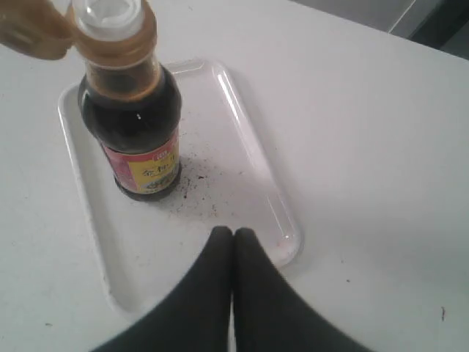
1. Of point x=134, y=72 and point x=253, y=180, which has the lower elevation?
It's point x=253, y=180.
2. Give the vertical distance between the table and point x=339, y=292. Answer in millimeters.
Its height is 0 millimeters.
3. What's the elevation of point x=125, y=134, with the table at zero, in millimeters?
It's 158 millimeters up.
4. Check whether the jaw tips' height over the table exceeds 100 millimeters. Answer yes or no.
Yes.
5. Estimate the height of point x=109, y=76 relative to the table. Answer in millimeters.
Its height is 204 millimeters.
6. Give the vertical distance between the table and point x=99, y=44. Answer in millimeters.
Its height is 229 millimeters.
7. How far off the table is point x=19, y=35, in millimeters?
Its height is 252 millimeters.
